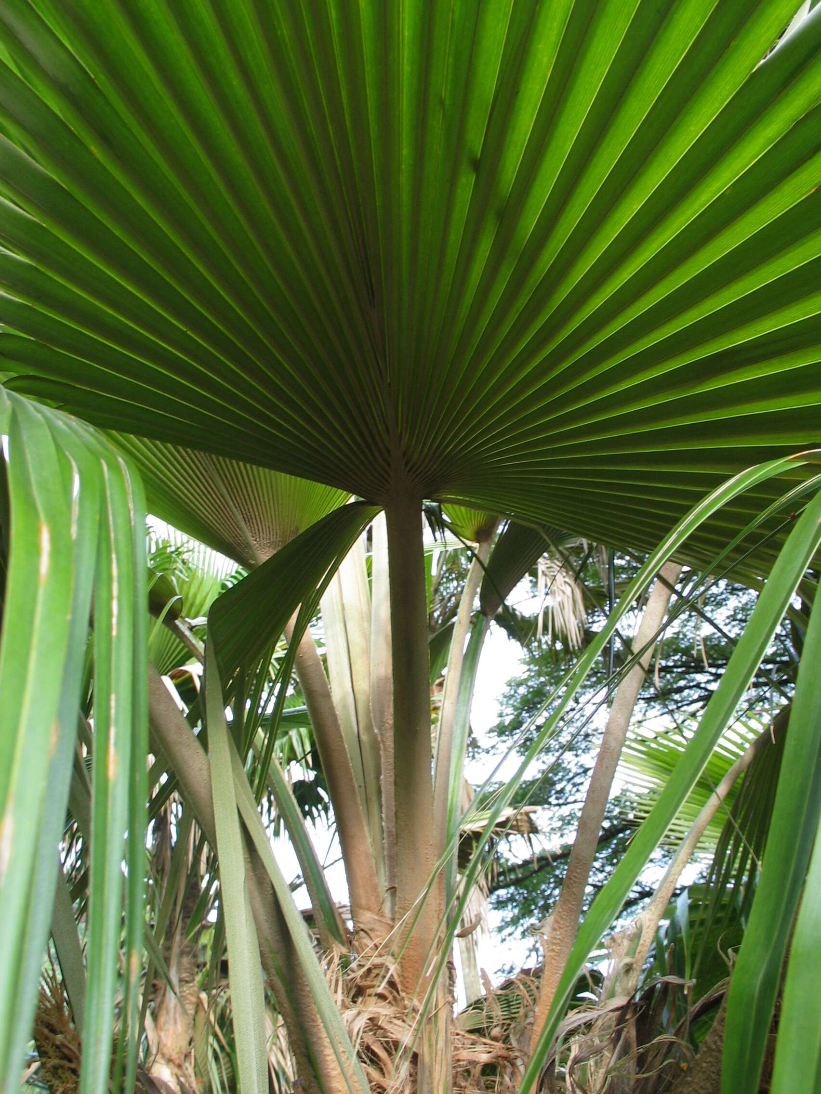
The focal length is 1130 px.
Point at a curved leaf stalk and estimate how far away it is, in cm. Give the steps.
Location: (597, 799)
Edges: (534, 1042), (666, 562)
Size in pixels = √((666 - 534)² + (1042 - 562)²) = 498 px
Real size ≈ 95.0 cm
Depth = focal length · real size / size in pixels = 1130 · 95.0 / 498 = 215.6 cm
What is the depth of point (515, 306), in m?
1.695
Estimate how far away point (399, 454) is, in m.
1.909
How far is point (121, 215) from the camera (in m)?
1.568
